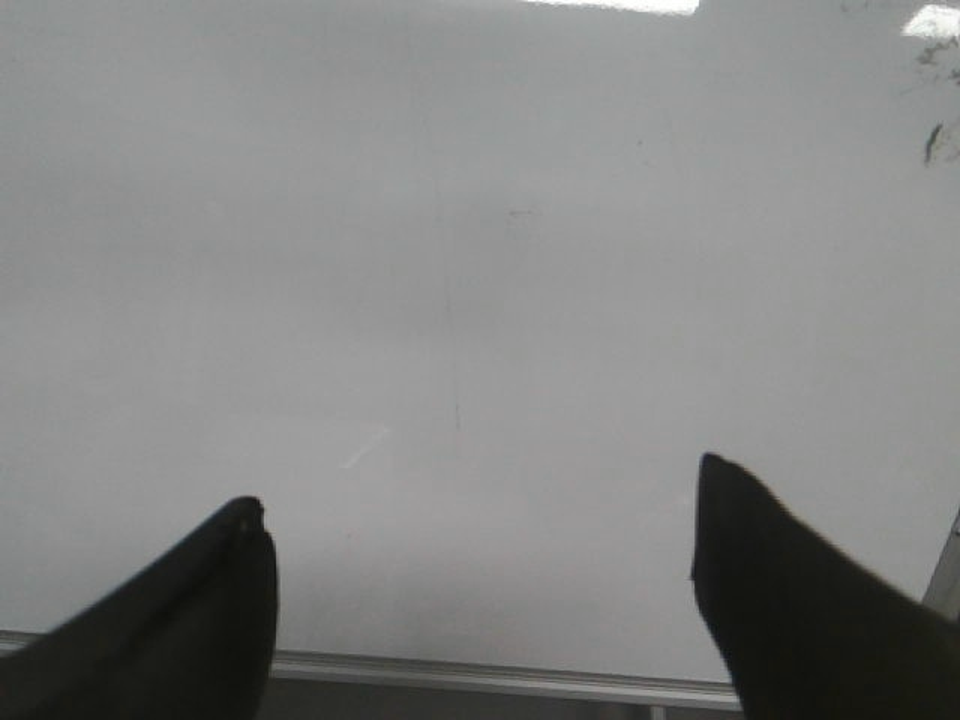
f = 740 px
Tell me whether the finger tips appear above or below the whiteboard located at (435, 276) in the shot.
Below

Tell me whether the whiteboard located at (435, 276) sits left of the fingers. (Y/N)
Y

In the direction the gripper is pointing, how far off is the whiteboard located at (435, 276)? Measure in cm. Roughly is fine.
Roughly 20 cm

